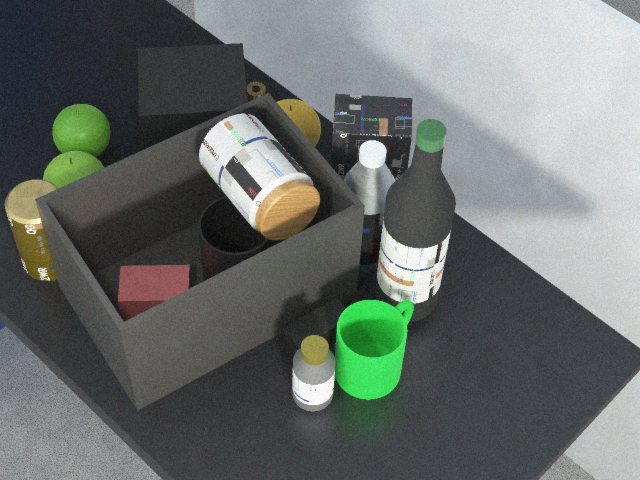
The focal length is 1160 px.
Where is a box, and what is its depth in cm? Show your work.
Position in the image: (187, 87)
Edge pixels: (138, 98), (246, 92)
Apparent size = √((246 - 138)² + (98 - 92)²) = 108 px
True size ≈ 13.7 cm
Distance from the camera = focal length · true size / apparent size = 1160 · 13.7 / 108 = 147.1 cm
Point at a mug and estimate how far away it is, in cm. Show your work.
Position in the image: (371, 339)
Edge pixels: (359, 397), (378, 301)
Apparent size = √((378 - 359)² + (397 - 301)²) = 98 px
True size ≈ 11.2 cm
Distance from the camera = focal length · true size / apparent size = 1160 · 11.2 / 98 = 132.6 cm
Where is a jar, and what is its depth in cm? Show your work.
Position in the image: (259, 177)
Edge pixels: (214, 127), (303, 227)
Apparent size = √((303 - 214)² + (227 - 127)²) = 134 px
True size ≈ 15.1 cm
Distance from the camera = focal length · true size / apparent size = 1160 · 15.1 / 134 = 130.7 cm
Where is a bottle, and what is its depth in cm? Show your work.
Position in the image: (417, 227)
Edge pixels: (384, 213), (451, 226)
Apparent size = √((451 - 384)² + (226 - 213)²) = 68 px
True size ≈ 7.5 cm
Distance from the camera = focal length · true size / apparent size = 1160 · 7.5 / 68 = 127.9 cm
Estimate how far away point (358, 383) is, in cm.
130.2
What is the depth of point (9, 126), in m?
1.56
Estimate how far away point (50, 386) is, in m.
2.37
